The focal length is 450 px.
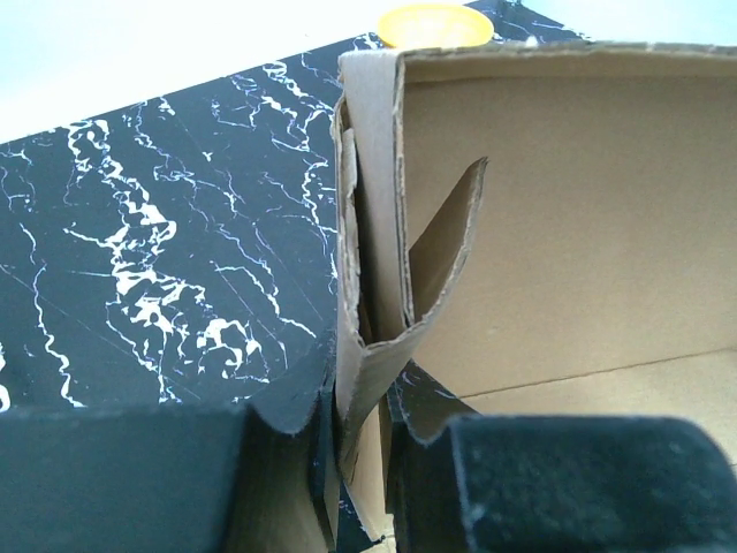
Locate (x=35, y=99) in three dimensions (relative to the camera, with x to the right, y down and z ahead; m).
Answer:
(-0.337, -0.182, 0.447)

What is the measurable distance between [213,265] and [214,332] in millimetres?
60

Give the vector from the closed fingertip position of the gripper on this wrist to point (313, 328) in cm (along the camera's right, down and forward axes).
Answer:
(-3.6, 1.3, 15.2)

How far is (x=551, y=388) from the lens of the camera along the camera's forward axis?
23.9 centimetres

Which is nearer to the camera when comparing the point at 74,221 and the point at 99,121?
the point at 74,221

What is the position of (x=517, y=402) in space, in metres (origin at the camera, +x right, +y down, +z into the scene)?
(0.077, 0.064, 0.234)

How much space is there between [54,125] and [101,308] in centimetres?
25.7

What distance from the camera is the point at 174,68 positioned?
0.50 metres

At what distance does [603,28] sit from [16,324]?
726mm

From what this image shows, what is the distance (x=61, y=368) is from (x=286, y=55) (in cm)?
42.9

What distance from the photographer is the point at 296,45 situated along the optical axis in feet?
1.83

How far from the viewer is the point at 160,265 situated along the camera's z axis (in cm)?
33.4

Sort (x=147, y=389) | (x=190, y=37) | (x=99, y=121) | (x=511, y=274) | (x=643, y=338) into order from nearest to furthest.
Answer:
1. (x=511, y=274)
2. (x=643, y=338)
3. (x=147, y=389)
4. (x=99, y=121)
5. (x=190, y=37)

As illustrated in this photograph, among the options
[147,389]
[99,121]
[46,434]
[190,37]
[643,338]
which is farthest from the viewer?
[190,37]

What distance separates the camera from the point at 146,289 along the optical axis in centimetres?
32.0

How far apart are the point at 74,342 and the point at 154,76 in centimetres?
33.6

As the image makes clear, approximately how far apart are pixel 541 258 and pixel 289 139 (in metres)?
0.32

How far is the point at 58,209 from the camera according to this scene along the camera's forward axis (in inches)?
14.65

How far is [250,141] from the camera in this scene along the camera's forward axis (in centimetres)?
43.1

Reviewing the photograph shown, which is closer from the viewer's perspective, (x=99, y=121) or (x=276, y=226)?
(x=276, y=226)

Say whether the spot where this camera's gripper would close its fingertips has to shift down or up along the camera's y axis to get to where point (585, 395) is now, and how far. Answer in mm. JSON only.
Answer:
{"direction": "down", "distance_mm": 42}

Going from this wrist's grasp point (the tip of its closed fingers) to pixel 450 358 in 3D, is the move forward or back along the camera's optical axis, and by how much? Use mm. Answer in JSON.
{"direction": "forward", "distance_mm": 67}

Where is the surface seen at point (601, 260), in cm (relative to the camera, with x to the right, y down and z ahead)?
(10.0, -0.9, 19.2)

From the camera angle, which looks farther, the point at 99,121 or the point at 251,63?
the point at 251,63

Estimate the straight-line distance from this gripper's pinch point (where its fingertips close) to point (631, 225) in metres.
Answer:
0.12

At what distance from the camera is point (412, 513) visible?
0.199 ft

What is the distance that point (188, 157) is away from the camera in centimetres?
41.5
